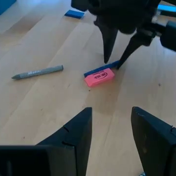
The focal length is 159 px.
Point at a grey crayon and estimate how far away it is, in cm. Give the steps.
Position in the image: (37, 73)
Opposite edges: (12, 78), (63, 67)
Apparent size = √((63 − 12)² + (78 − 67)²) = 52 px
Real size ≈ 9.0 cm
Distance from the camera = focal length × real size / apparent size = 159 × 9.0 / 52 = 27.5 cm
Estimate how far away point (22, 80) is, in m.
0.276
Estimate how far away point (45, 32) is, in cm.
36.6
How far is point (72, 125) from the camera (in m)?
0.079
